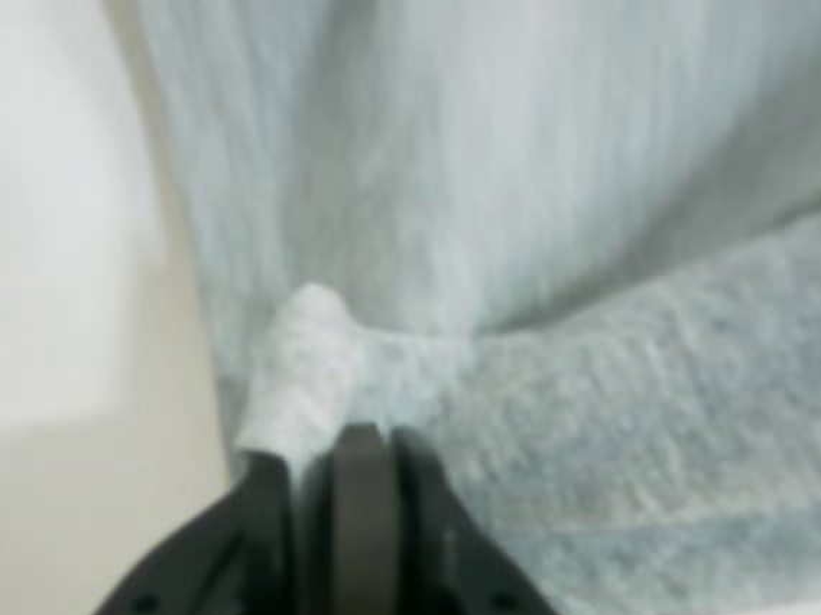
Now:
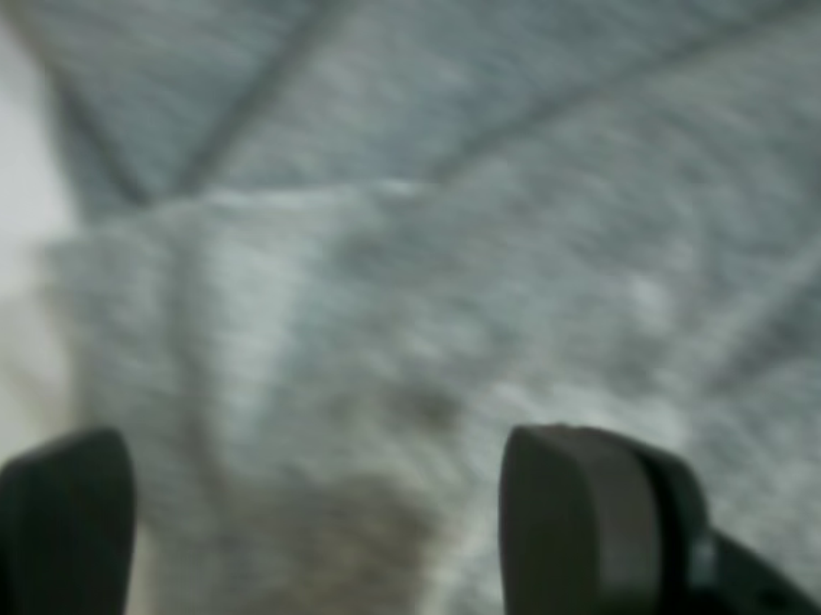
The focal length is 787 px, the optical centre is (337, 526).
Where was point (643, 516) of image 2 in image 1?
on the gripper
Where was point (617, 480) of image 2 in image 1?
on the gripper
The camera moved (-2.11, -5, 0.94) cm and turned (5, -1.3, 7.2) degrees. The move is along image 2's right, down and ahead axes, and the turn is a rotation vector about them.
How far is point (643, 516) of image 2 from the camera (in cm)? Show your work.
Same point in image 1: it moves with the camera, so can't triangulate
Depth by eye ≈ 7.8 cm
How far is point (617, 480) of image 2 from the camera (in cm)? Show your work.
Same point in image 1: it moves with the camera, so can't triangulate
Depth by eye ≈ 8.0 cm
